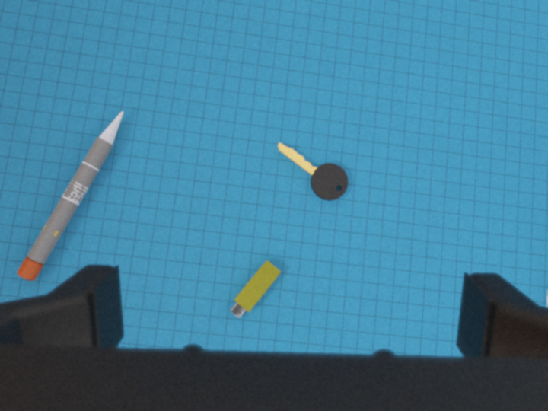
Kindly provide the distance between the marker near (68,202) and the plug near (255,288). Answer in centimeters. About 13.1 centimeters.
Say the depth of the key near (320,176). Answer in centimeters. It's about 33.6 centimeters away.
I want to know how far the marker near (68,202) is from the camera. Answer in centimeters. Estimated at 30.8 centimeters.
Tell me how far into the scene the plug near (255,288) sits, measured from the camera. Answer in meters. I'd say 0.319 meters.
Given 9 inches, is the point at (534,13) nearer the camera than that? No.
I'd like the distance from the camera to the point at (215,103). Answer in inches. The camera is 13.3 inches from the point at (215,103).
